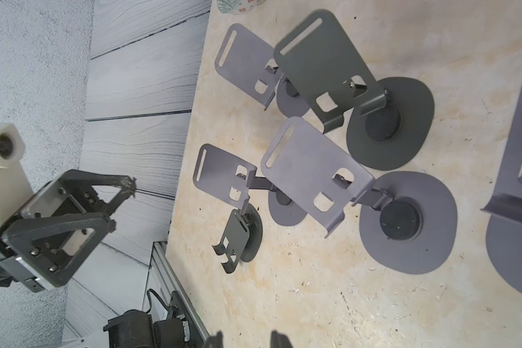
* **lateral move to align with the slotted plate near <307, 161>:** right: 0.046 m
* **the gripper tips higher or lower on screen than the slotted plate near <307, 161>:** lower
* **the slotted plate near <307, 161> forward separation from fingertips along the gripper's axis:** 0.145 m
